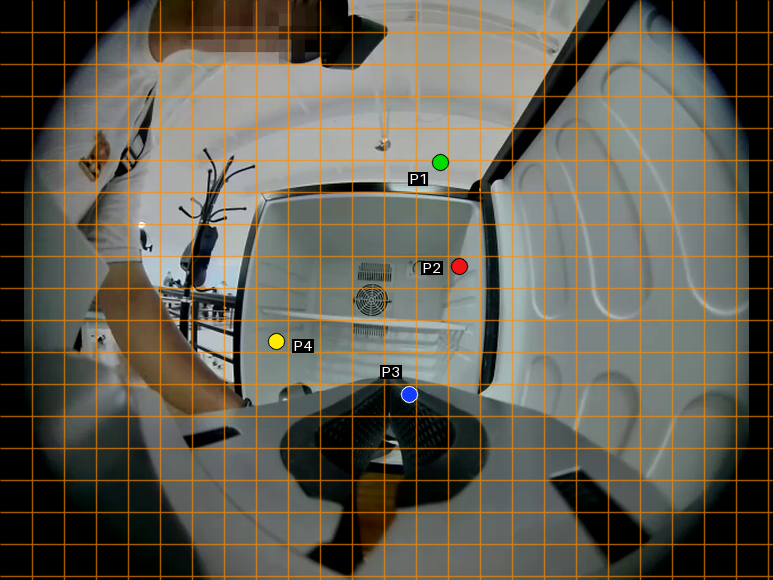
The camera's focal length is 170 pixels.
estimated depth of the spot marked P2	31 cm
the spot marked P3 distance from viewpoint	8 cm
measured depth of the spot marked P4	32 cm
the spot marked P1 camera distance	261 cm
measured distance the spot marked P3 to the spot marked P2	28 cm
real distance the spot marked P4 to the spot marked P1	354 cm
